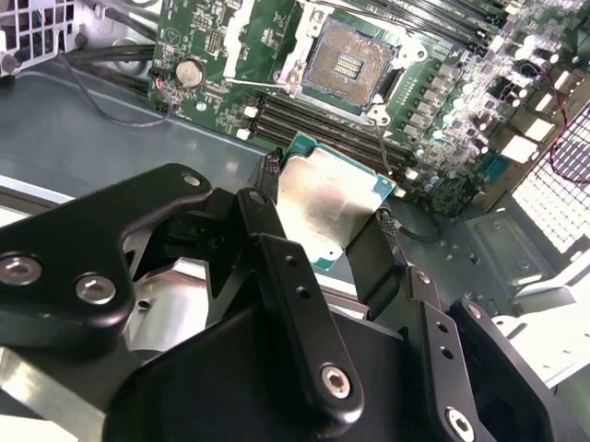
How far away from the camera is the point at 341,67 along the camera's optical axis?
0.916 ft

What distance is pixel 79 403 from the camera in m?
0.06

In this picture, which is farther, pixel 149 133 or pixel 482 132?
pixel 482 132

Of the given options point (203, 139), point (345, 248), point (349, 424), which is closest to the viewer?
point (349, 424)

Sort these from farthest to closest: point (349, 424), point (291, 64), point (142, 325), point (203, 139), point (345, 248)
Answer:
point (142, 325) > point (203, 139) > point (291, 64) > point (345, 248) > point (349, 424)

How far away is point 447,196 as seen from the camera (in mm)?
345

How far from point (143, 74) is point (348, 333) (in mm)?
301

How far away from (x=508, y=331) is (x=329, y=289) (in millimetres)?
121

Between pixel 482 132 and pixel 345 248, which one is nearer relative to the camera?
pixel 345 248

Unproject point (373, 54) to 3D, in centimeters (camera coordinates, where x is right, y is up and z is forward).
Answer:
(6.0, 12.3, 27.3)

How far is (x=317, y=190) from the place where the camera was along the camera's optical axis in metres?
0.15

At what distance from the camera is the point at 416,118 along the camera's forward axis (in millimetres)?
297

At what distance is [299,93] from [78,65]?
7.06 inches

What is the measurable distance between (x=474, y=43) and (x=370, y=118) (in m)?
0.09

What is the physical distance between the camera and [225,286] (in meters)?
0.10

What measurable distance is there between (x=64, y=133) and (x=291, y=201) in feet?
0.60

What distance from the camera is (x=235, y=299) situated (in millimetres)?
97

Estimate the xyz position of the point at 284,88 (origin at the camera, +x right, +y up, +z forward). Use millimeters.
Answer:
(-7, 102, 288)

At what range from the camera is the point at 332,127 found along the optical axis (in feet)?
1.00

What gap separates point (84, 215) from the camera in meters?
0.08

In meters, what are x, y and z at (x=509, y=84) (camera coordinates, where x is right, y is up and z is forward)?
(0.166, 0.104, 0.279)

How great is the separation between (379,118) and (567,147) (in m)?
0.14

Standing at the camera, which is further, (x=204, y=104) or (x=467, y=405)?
(x=204, y=104)
